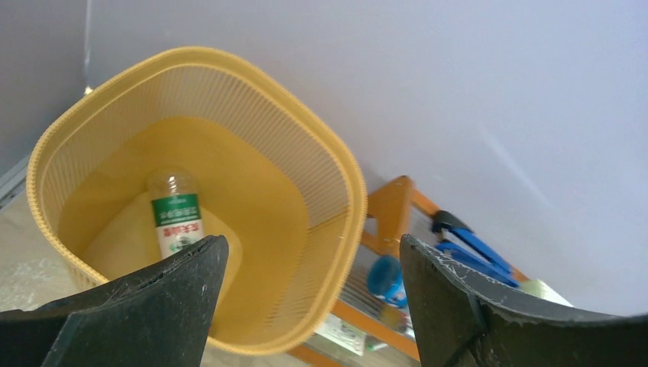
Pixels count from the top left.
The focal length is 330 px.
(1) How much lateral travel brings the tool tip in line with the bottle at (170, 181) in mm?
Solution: Left by 211 millimeters
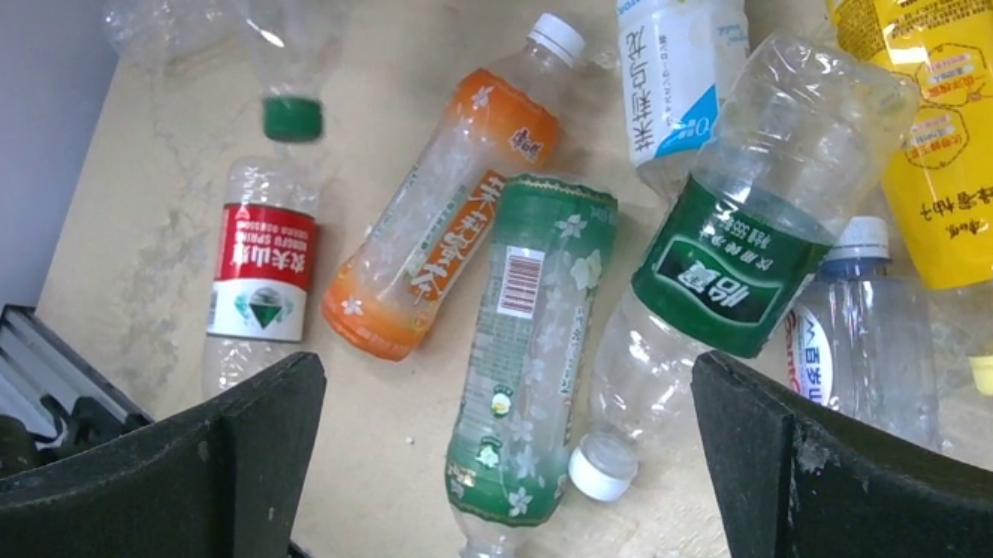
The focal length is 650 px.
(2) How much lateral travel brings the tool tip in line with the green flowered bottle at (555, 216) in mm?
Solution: Right by 23 millimeters
